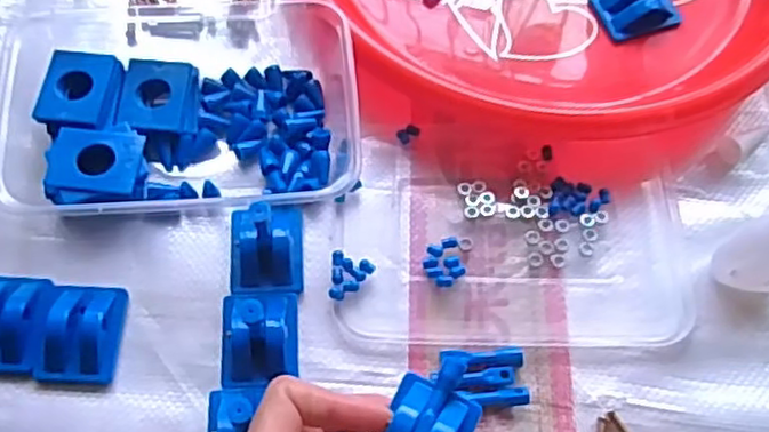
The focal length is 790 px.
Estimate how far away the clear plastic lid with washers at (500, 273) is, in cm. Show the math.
Endpoints: (333, 248), (685, 245)
Real span ~ 17.0 cm
Span in pixels = sqrt((685 - 333)**2 + (248 - 245)**2) = 352 px
Distance from the camera = focal length * real span / span in pixels = 790 * 17.0 / 352 = 38.2 cm
